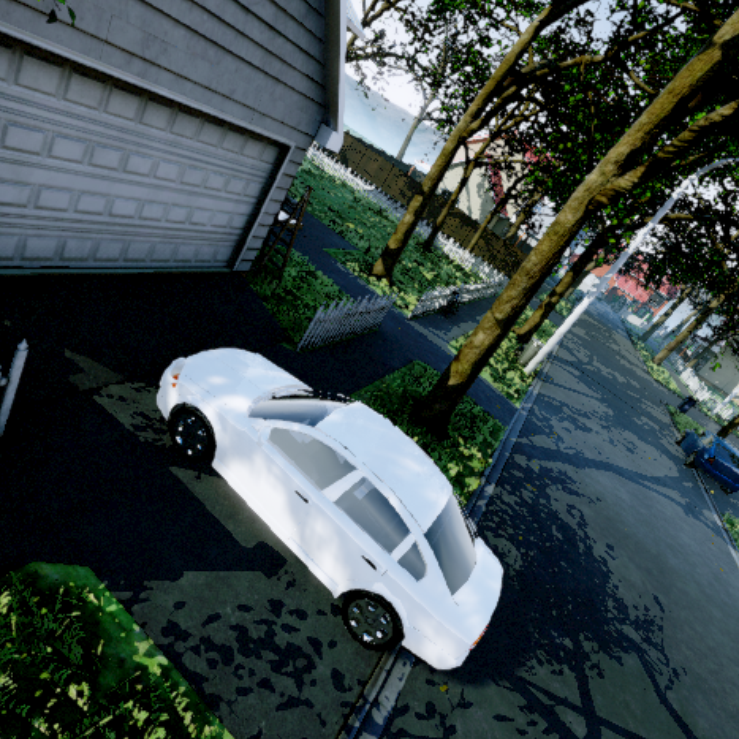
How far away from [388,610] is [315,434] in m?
1.85

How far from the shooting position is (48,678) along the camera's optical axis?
3.38 m

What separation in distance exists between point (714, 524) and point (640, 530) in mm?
5763

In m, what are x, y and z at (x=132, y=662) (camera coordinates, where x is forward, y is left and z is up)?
(3.76, 1.84, -2.26)

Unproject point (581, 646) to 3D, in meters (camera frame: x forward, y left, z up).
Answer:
(7.21, -2.96, -3.90)

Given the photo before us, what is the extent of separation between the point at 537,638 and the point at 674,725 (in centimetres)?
220

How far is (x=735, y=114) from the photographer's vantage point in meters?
6.54

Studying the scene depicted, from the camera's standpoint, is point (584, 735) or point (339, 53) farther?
point (339, 53)

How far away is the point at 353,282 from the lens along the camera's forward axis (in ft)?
49.6

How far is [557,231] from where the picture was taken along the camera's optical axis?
829cm

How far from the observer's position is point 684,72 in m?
7.20

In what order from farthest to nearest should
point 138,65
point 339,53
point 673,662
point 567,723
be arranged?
point 673,662, point 339,53, point 567,723, point 138,65

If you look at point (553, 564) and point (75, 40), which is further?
point (553, 564)

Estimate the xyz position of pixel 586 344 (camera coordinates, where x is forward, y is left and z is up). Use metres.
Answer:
(33.53, -13.88, 1.59)

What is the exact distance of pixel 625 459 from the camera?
16283 mm

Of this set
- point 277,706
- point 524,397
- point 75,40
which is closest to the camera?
point 277,706

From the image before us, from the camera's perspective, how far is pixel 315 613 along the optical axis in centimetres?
512

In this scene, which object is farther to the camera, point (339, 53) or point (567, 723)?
point (339, 53)

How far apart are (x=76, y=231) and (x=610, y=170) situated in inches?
298

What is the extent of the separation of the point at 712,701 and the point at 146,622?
857 cm

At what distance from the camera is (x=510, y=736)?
5283 millimetres

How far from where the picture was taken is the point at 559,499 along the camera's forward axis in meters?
11.0

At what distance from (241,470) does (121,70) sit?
4.45m
